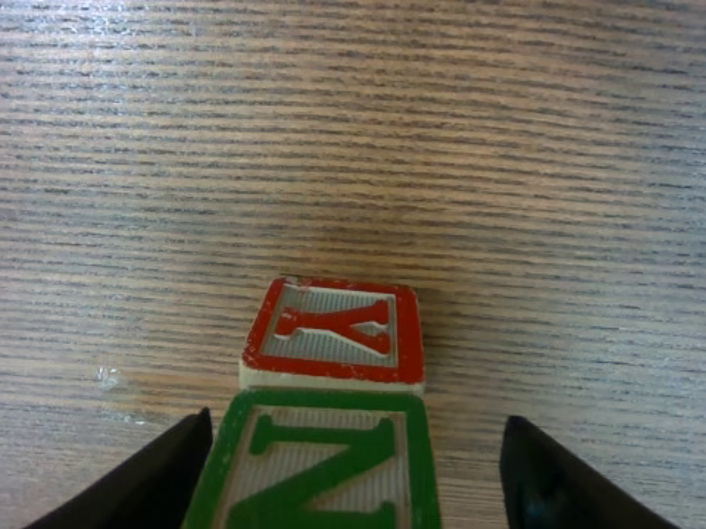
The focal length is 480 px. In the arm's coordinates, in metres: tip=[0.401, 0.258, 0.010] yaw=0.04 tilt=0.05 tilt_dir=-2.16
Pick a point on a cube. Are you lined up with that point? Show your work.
Cube: at (319, 463)
Going straight down, the gripper lands at: (358, 371)
Gap right in the image ≈ -0.003 m
Gap up in the image ≈ 0.023 m, after correcting for the viewing angle (in raw pixels, the point is below the landing spot)
Image right, in the arm's axes = (cos(yaw), sin(yaw)) = (cos(0.04), sin(0.04)) = (0.999, 0.040)
Image up, in the arm's axes = (-sin(yaw), cos(yaw)) = (-0.040, 0.999)
Move = gap right × image right + gap up × image up = -0.003 × (0.999, 0.040) + 0.023 × (-0.040, 0.999) = (-0.004, 0.023) m
New position = tip + move = (0.401, 0.258) + (-0.004, 0.023) = (0.397, 0.281) m
Length of the move = √((-0.004)² + 0.023²) = 0.023 m
Lined up (within 0.02 m)? 0.023 ≥ 0.02, so no
